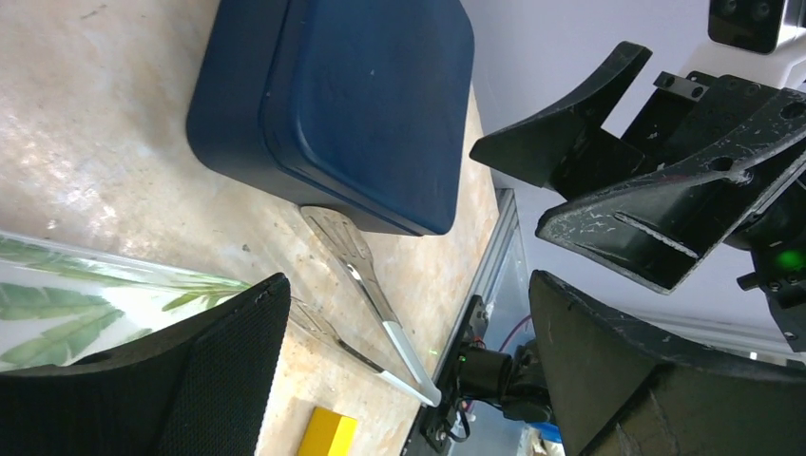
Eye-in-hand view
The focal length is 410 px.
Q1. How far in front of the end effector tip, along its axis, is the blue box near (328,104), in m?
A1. 0.086

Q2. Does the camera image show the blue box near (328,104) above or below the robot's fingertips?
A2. above

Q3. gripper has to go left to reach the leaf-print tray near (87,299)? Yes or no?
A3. yes

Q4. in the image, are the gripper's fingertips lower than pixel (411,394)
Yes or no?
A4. no

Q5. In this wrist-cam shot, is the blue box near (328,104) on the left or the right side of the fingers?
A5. left

